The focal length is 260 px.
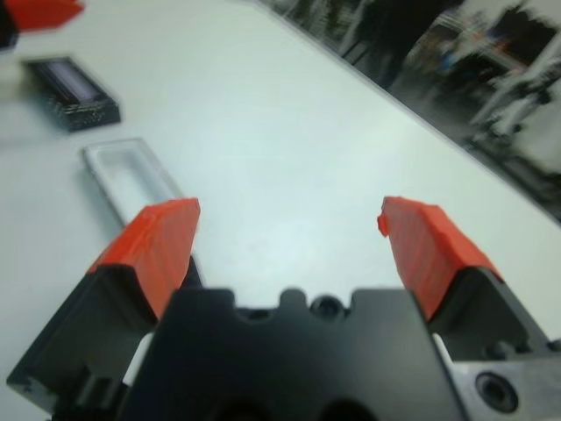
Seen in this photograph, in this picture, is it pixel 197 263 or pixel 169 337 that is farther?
pixel 197 263

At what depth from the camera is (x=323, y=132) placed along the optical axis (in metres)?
0.41

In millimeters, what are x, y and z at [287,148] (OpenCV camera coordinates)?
(-3, -107, 355)

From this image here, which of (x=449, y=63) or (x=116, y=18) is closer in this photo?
(x=116, y=18)

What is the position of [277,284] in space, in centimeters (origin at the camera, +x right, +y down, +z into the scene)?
(-1.0, 4.8, 21.9)

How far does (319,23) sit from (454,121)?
6.257 feet

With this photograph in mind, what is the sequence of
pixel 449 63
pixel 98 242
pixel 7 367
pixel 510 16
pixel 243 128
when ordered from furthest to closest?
pixel 449 63, pixel 510 16, pixel 243 128, pixel 98 242, pixel 7 367

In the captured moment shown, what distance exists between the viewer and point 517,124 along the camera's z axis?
2.50 m

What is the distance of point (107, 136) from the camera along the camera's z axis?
0.26m

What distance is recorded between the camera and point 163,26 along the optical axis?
1.601 ft

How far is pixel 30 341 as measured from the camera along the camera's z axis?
14.2cm

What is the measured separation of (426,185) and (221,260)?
1.117 ft

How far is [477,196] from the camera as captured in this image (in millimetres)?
433

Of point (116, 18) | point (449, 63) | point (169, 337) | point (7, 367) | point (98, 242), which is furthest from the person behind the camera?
point (449, 63)

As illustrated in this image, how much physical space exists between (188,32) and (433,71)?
382.5cm

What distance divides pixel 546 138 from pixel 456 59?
1.40 m

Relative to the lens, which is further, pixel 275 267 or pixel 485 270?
pixel 275 267

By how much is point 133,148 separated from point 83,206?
6.5 centimetres

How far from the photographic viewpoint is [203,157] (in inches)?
11.47

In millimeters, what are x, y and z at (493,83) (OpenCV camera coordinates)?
(2466, -1727, 3097)

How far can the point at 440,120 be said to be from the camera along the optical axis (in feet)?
9.25

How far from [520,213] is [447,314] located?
50.8 centimetres

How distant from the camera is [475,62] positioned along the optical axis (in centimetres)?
309.7
